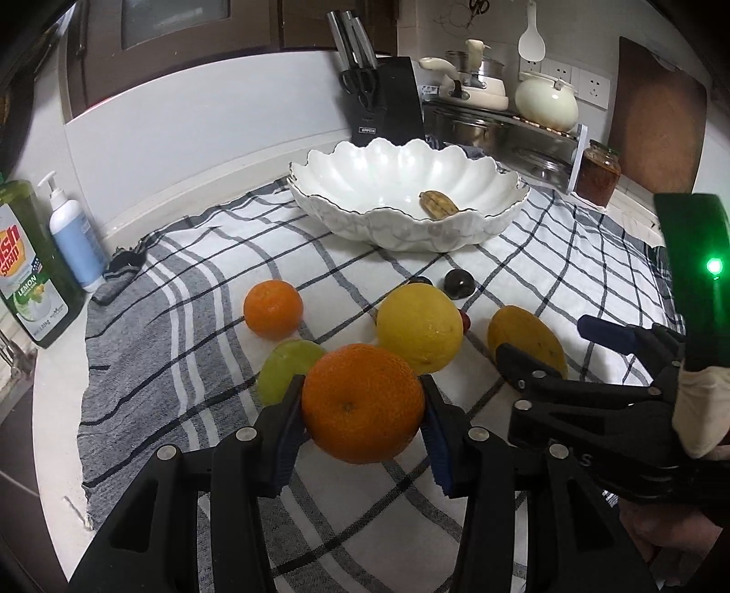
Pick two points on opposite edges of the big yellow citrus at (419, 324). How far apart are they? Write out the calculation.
True size ≈ 5.5 cm
Edges: (384, 298), (456, 353)
Apparent size = √((456 − 384)² + (353 − 298)²) = 91 px
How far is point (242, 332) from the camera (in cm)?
21.3
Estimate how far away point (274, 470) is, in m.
0.06
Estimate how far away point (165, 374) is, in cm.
18.2
